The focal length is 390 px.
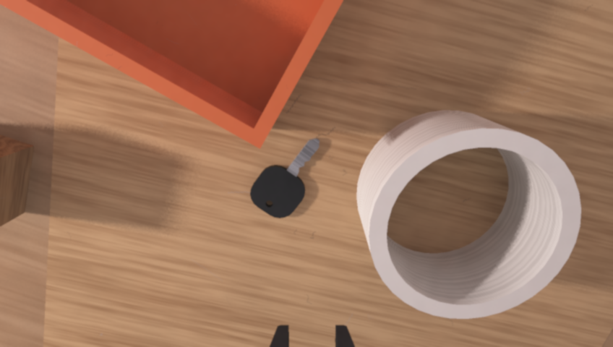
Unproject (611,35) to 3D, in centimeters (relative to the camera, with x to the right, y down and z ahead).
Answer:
(14.9, -6.7, 19.0)

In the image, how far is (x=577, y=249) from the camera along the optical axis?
0.226 meters

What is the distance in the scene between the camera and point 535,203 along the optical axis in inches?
7.44

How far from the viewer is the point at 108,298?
240 mm

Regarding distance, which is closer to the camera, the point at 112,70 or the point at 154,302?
the point at 112,70

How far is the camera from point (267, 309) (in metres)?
0.241

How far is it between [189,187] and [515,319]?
21.3 cm

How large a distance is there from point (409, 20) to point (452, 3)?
0.85 inches

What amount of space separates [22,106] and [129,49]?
0.084 m

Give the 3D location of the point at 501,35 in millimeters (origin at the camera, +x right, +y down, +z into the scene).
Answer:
(96, -68, 191)

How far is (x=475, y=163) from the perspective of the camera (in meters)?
0.211

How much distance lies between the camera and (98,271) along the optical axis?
234 mm

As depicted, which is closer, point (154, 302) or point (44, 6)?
point (44, 6)

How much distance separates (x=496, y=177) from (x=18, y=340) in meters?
0.311

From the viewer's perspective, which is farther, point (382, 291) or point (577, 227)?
point (382, 291)

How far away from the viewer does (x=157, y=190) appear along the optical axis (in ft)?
0.715

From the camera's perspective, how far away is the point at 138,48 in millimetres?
177

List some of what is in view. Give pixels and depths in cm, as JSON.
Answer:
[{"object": "key", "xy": [283, 184], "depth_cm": 21.2}]
